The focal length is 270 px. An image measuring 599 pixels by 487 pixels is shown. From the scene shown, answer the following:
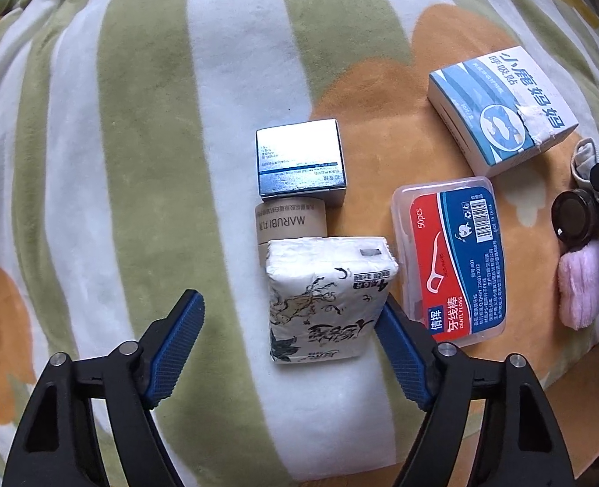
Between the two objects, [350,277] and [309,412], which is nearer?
[350,277]

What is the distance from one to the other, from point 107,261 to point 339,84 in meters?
0.187

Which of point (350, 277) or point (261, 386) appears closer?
point (350, 277)

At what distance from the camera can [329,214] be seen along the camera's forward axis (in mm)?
142

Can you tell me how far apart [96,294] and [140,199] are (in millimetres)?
75

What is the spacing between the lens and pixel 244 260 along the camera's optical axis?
14.5 cm

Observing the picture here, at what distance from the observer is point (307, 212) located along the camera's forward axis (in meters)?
0.120

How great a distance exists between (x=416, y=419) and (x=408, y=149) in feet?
0.540

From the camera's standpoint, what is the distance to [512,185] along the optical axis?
0.130 metres

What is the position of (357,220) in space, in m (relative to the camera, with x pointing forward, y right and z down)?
(0.141, 0.031, -0.012)

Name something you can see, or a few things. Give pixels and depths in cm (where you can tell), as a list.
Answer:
- striped blanket (149, 132): 14.6 cm
- brown tube (291, 224): 11.8 cm
- silver box (302, 163): 11.7 cm
- tissue pack (328, 298)
- floss case (451, 259)

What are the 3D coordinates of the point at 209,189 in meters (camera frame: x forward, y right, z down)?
(0.146, -0.051, -0.030)

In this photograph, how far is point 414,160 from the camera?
0.460 ft

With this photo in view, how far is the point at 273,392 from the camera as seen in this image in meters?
0.139

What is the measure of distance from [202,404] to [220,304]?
6.9 cm

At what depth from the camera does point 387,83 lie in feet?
0.461

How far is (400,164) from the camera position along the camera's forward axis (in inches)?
5.55
